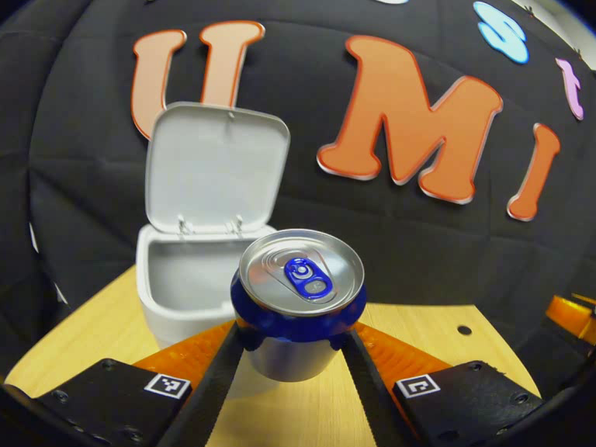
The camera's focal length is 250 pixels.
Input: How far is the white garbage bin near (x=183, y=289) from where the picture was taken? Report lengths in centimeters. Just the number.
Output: 40.3
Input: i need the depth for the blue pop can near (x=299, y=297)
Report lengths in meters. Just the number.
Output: 0.099
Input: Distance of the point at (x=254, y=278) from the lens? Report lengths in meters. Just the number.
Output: 0.104
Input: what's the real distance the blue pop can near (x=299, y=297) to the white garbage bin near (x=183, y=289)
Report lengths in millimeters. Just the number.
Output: 383
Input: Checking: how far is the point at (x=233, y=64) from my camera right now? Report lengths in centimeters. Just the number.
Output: 34.7
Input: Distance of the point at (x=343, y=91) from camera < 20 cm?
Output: nope
